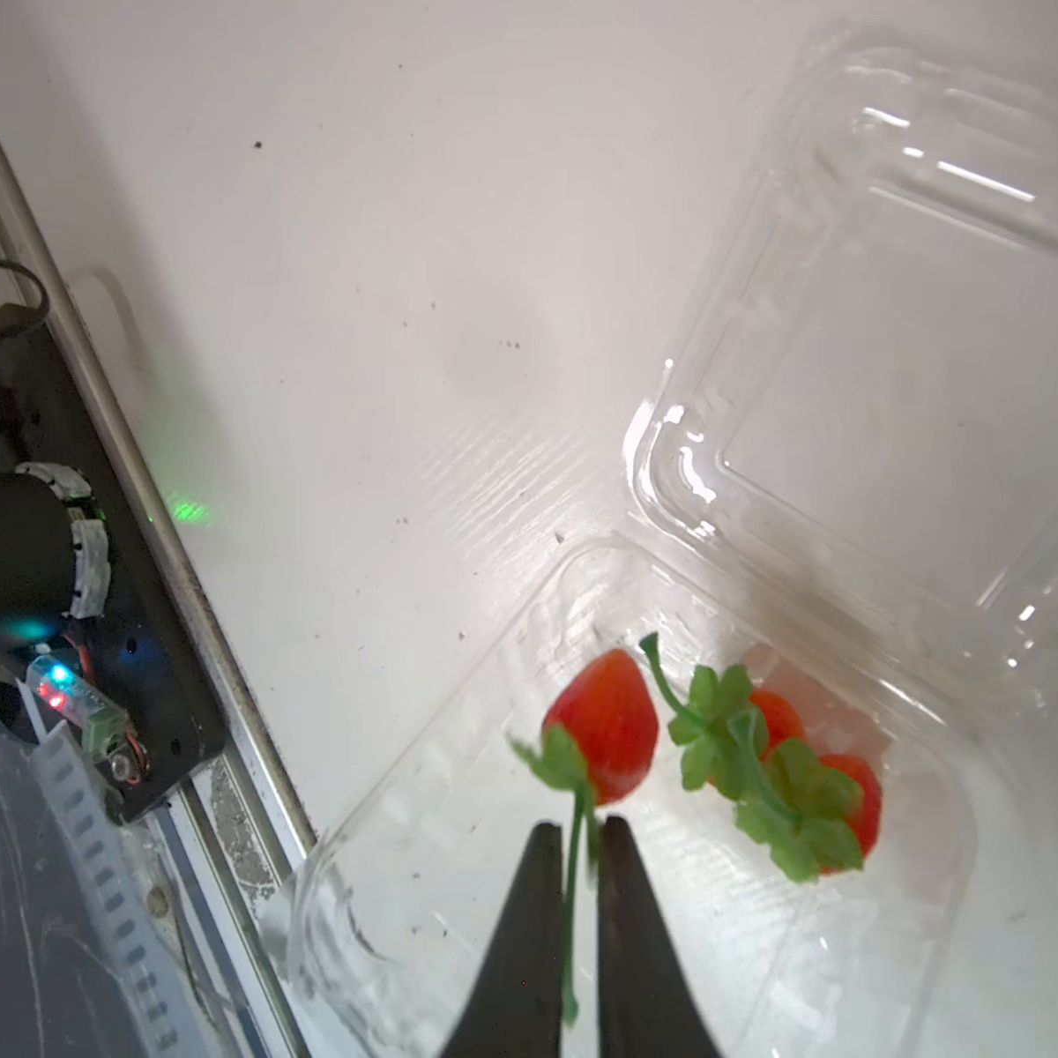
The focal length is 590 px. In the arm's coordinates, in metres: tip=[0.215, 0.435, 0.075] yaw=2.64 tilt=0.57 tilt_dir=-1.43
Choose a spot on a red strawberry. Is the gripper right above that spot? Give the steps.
Red strawberry: pixel (607, 725)
Where the gripper would land: (648, 728)
Error right in the image: about 0.003 m
Error up in the image: about 0.016 m
Image right, in the arm's axes = (cos(yaw), sin(yaw)) = (cos(2.64), sin(2.64)) = (-0.877, 0.481)
Image up, in the arm's axes = (-sin(yaw), cos(yaw)) = (-0.481, -0.877)
Move = error right * image right + error up * image up = 0.003 * (-0.877, 0.481) + 0.016 * (-0.481, -0.877) = (-0.010, -0.013) m
New position = tip + move = (0.215, 0.435) + (-0.010, -0.013) = (0.205, 0.422) m
Distance to move = sqrt((-0.010)^2 + (-0.013)^2) = 0.016 m
Lined up (within 0.02 m)? 0.016 < 0.02, so yes
